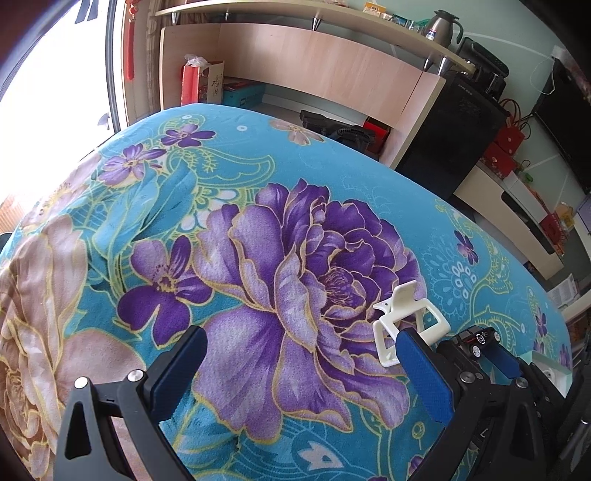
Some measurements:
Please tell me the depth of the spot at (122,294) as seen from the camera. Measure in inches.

It's 4.4 in away.

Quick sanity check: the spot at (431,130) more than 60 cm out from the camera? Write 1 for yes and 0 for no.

1

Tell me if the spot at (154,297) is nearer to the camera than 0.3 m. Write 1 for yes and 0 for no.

1

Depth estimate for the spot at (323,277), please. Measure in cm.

The depth is 16.3 cm.

